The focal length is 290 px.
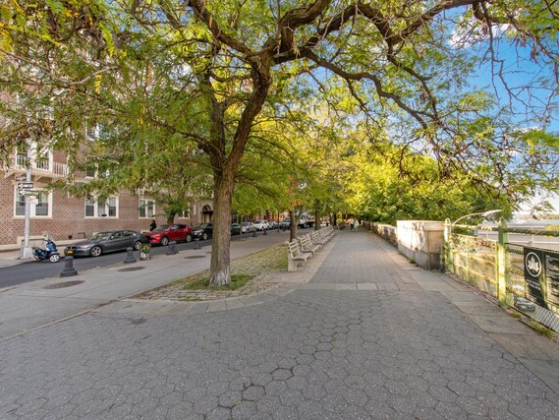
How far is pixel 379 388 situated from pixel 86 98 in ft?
18.1

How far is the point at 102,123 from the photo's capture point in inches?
191

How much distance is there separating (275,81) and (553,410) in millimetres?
6412

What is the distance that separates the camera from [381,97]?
7.08 m

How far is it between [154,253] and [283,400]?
1679cm

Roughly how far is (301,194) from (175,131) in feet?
23.6

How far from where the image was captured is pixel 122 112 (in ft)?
15.2

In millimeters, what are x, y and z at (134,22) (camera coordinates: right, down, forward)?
(-2324, -3007, 4686)

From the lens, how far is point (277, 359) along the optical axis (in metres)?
3.72

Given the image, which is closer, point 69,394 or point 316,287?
point 69,394

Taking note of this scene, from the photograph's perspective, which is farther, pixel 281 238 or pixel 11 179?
pixel 281 238

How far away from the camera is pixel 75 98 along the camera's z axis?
4394 millimetres

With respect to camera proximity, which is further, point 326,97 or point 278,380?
point 326,97

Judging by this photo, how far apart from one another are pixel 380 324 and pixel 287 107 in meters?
5.54

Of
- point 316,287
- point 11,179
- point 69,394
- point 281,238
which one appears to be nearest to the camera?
point 69,394

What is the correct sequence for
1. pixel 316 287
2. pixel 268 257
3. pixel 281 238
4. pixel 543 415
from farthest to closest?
1. pixel 281 238
2. pixel 268 257
3. pixel 316 287
4. pixel 543 415

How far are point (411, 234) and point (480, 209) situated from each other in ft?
87.4

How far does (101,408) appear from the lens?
9.40 feet

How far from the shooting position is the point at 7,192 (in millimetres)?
18373

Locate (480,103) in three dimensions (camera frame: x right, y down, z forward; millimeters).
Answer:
(3866, -2034, 5561)

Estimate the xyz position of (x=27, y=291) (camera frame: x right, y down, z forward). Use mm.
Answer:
(-7047, 2278, 8193)

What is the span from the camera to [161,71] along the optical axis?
5283mm

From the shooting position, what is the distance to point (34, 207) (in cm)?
1993
